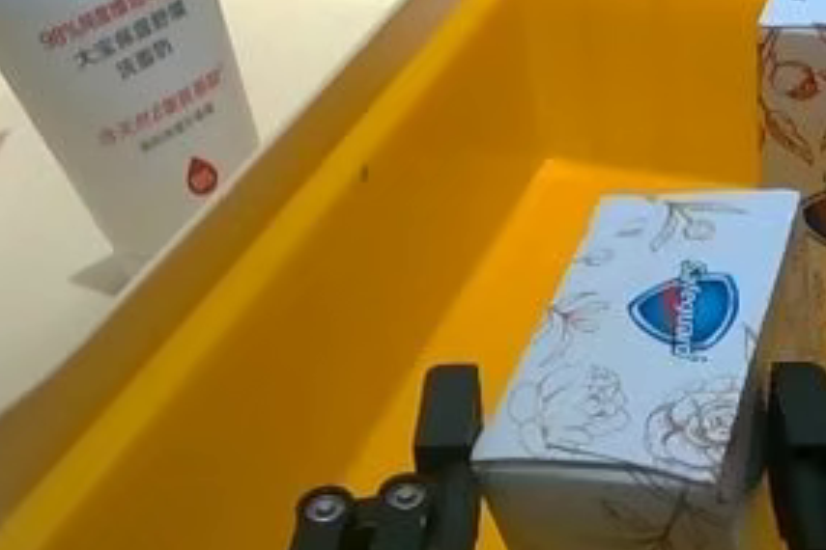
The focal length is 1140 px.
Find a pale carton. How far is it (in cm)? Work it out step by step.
Pixel: (615, 464)
Opposite edges: (494, 416), (760, 416)
Apparent size = 760 - 494 = 266 px
Physical size ≈ 3.8 cm
Distance = focal length × physical size / apparent size = 1140 × 3.8 / 266 = 16.3 cm
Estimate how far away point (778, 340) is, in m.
0.17
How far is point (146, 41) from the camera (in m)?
0.29
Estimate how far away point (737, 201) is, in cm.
18.4
